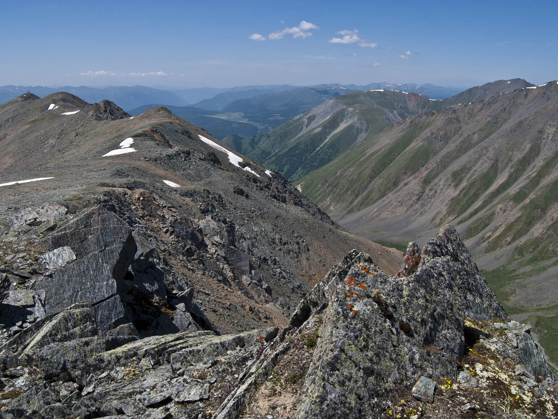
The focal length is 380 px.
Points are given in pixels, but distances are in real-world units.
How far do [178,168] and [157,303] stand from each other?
158 ft

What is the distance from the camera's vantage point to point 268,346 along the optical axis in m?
10.6

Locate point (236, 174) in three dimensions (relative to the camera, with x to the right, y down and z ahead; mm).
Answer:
(-8609, -7101, 76503)

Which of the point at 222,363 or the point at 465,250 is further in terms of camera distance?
the point at 465,250

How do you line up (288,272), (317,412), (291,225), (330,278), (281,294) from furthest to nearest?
(291,225)
(288,272)
(281,294)
(330,278)
(317,412)

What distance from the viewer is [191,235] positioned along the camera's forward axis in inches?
1545

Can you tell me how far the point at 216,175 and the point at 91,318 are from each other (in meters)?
56.0

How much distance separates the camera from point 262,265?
1868 inches

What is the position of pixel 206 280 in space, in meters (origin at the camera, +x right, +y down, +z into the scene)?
(-6.17, 6.05, 32.33)

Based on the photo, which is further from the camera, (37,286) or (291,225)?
(291,225)

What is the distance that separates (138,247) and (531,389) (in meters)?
21.6

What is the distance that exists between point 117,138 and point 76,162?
49.5ft

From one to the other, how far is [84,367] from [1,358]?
2.70m

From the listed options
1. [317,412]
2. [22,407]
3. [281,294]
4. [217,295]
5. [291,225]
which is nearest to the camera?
[317,412]

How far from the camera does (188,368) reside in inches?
444

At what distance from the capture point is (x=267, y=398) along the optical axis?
835 cm

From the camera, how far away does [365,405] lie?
7.55 meters

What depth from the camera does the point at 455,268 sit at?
41.3ft

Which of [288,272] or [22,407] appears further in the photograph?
[288,272]

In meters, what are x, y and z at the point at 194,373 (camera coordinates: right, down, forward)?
(-2.44, 4.73, 10.91)

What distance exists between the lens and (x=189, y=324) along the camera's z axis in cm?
1842

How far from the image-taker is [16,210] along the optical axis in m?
29.3

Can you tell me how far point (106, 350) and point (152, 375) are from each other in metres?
2.20
